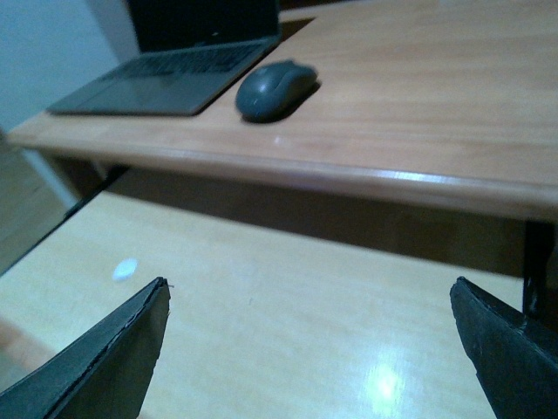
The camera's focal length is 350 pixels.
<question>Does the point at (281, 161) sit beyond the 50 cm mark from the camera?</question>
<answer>nope</answer>
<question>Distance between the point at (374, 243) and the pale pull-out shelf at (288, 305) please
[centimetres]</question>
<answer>9.2 cm</answer>
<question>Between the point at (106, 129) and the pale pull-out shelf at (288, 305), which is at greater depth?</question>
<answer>the point at (106, 129)</answer>
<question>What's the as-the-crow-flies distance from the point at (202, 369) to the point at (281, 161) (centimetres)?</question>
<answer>16.8 cm</answer>
